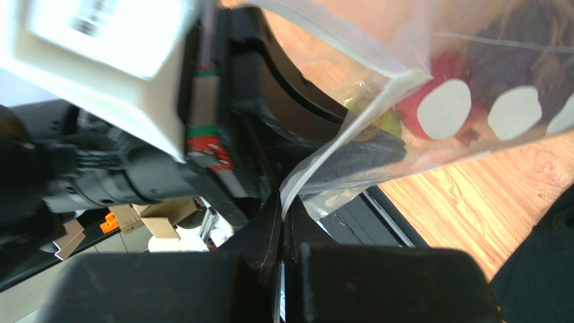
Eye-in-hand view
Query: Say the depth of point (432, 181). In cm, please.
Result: Approx. 33.6cm.
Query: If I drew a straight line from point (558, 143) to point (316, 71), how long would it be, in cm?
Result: Approx. 26.6cm.
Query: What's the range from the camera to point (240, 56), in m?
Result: Approx. 0.102m.
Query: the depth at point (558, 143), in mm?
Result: Approx. 239mm.
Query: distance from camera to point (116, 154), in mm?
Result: Approx. 120mm.
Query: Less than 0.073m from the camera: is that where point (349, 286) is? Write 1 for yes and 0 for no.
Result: 1
